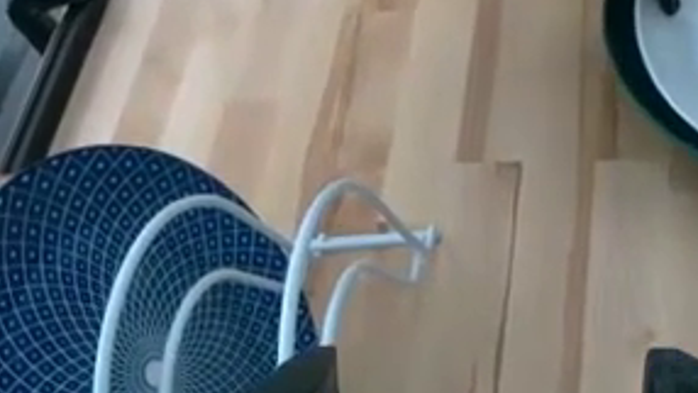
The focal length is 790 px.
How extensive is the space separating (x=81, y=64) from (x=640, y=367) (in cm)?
47.9

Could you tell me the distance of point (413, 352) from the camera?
1.441 ft

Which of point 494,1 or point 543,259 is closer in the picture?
point 543,259

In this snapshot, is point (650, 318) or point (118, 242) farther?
point (650, 318)

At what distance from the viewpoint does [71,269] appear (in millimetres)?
348

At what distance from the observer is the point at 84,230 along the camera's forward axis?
355 millimetres

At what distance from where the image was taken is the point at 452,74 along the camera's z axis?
0.53m

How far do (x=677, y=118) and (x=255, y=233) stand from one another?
24.0 centimetres

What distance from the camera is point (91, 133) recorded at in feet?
1.99

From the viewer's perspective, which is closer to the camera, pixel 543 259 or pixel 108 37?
pixel 543 259

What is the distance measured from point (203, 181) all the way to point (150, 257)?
7.0 centimetres

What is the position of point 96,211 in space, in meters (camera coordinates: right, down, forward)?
(-0.111, 0.007, 0.361)

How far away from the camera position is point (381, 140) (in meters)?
0.52

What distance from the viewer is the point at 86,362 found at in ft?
1.12

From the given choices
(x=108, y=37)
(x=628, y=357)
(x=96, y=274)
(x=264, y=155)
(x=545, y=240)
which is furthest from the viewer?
(x=108, y=37)

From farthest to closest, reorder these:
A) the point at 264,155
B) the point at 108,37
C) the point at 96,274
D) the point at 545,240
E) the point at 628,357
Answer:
the point at 108,37 > the point at 264,155 > the point at 545,240 > the point at 628,357 > the point at 96,274

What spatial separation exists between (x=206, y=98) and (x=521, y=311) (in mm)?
286

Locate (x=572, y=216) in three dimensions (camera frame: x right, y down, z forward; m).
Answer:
(0.130, 0.011, 0.450)

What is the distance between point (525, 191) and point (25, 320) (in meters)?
0.28

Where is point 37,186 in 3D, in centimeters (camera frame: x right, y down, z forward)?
(-12.9, -0.3, 34.3)

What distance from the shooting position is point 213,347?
0.36 meters

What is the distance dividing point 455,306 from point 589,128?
0.455ft

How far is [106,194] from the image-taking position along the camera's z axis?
366 mm
